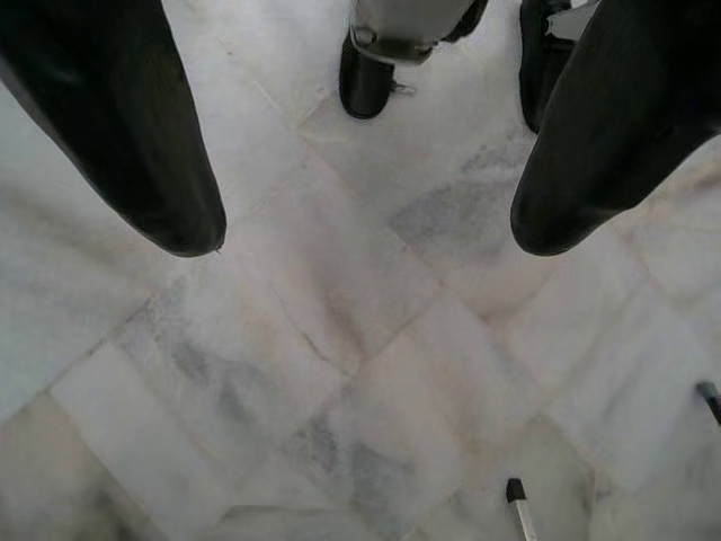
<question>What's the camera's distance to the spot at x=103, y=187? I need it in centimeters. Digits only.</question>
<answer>7.1</answer>
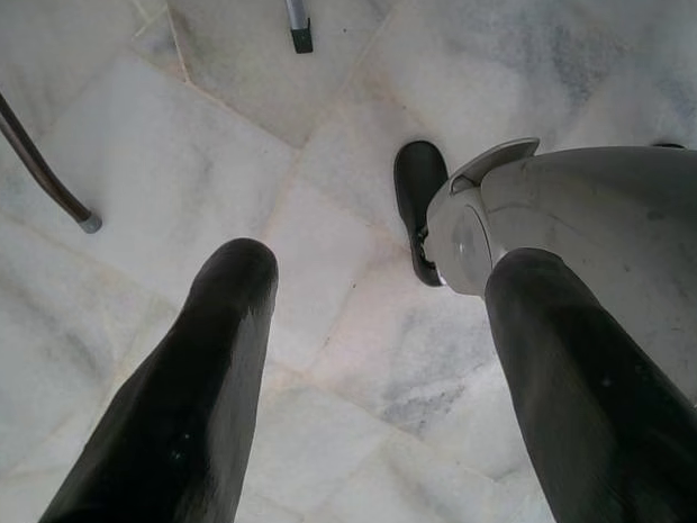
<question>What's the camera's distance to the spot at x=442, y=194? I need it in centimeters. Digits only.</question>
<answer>31.5</answer>
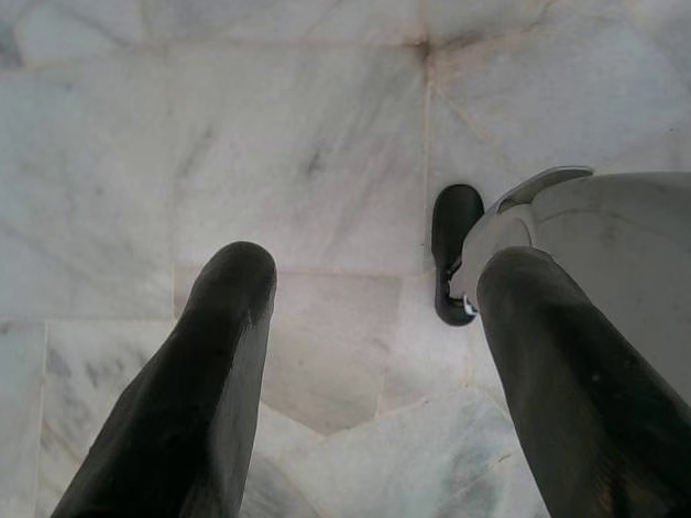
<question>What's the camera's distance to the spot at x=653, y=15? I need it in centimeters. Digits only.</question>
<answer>54.7</answer>
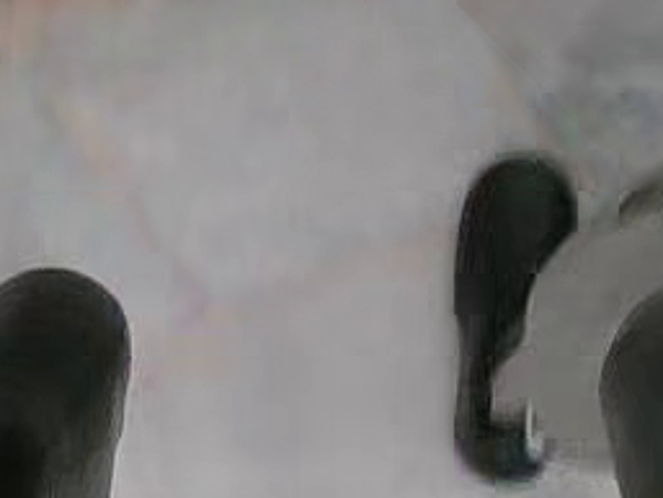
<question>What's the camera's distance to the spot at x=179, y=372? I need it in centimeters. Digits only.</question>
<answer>62.4</answer>
